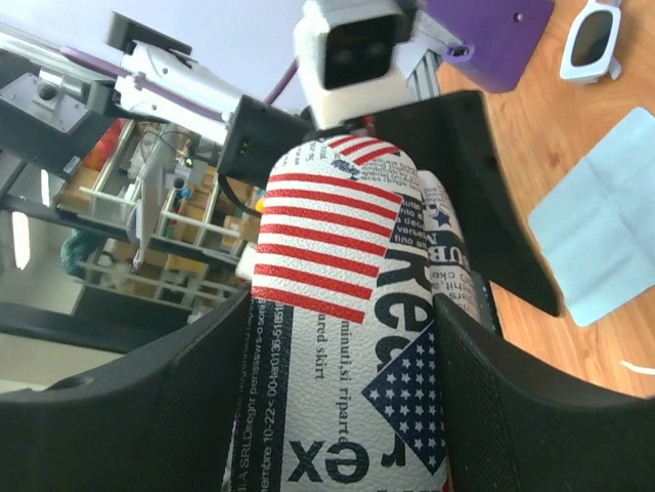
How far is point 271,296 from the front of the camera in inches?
5.47

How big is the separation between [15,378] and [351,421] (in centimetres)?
492.1

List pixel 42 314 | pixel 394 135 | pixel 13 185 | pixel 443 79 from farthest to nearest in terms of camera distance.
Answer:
pixel 13 185 > pixel 42 314 > pixel 443 79 > pixel 394 135

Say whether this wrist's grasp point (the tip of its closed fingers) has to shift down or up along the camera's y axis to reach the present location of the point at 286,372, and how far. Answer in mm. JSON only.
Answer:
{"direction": "down", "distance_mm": 18}

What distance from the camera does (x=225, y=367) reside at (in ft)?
0.39

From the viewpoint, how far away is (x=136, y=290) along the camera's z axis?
16.289 feet

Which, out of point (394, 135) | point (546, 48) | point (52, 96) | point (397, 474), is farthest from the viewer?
point (52, 96)

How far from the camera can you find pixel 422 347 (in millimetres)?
132

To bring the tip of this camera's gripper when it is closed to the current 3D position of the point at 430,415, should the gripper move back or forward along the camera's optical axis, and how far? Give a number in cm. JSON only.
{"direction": "back", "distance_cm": 2.7}

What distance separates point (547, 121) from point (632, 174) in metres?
0.13

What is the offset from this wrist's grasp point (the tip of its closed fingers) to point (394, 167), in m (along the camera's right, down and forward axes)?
(0.019, -0.046, 0.006)

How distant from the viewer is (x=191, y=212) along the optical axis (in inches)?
196.49

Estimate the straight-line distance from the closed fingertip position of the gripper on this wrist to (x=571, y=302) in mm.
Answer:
271

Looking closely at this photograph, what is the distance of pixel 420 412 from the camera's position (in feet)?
0.41

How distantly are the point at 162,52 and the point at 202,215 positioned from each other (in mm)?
4746

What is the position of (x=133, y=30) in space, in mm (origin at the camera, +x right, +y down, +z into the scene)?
(-173, -193, 405)

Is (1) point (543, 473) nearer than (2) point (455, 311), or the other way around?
(1) point (543, 473)

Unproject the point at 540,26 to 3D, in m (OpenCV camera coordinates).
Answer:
(0.239, -0.246, 0.471)

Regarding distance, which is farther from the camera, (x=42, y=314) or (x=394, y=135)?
(x=42, y=314)

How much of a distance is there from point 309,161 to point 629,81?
33.8 centimetres

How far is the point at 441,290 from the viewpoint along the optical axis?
0.15 meters

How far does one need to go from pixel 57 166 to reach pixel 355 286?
0.83 metres

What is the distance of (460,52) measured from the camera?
1.657ft

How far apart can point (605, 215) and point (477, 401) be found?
315mm

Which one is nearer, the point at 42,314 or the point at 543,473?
the point at 543,473

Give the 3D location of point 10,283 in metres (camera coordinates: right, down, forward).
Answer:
(-3.018, 0.357, 4.411)

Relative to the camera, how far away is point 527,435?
0.06 meters
